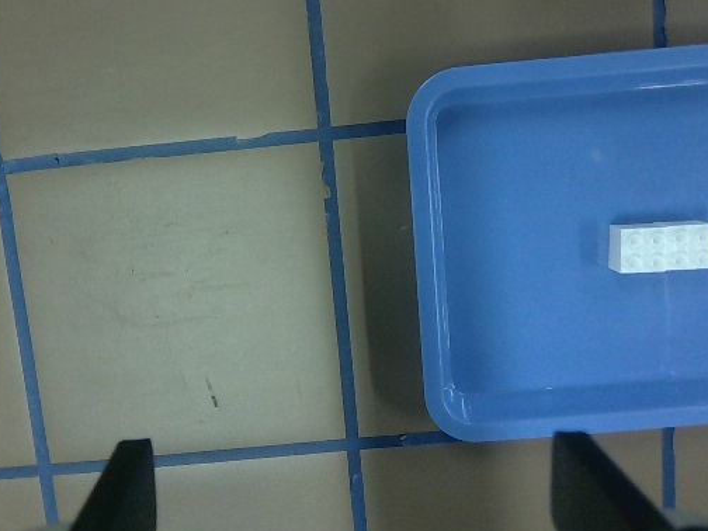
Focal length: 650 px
Query: Along the approach vector, what's the offset from the TCP to the white block?
Options: 15.7 cm | 30.1 cm
Result: 30.1 cm
Query: Test item: indicate whether the white block is located left or right of the gripper.
Options: left | right
Result: right
